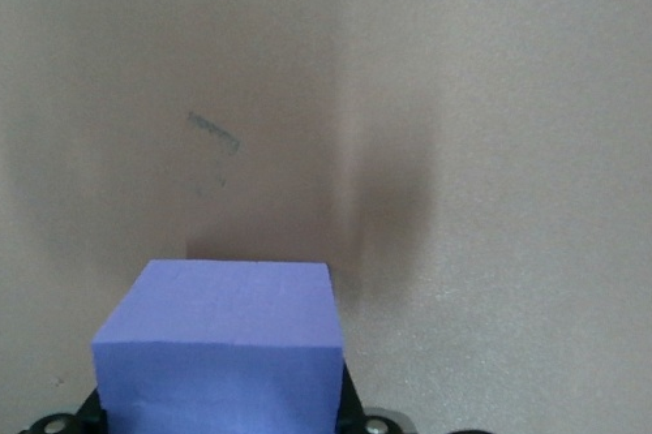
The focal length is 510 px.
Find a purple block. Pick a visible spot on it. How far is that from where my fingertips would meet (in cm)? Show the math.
Where the fingertips would meet: pixel (230, 398), depth ≈ 16.4 cm
Purple block: pixel (219, 352), depth ≈ 11.4 cm
Ahead = object depth − fingertip depth = 11.4 − 16.4 = -5.0 cm
Right of the fingertips ≈ 0.1 cm
Down from the fingertips ≈ -3.0 cm
Distance = √(ahead² + right² + down²) = √((-5.0)² + 0.1² + (-3.0)²) = 5.8 cm
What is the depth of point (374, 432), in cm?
11.3
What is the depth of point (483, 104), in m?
0.152
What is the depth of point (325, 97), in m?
0.160
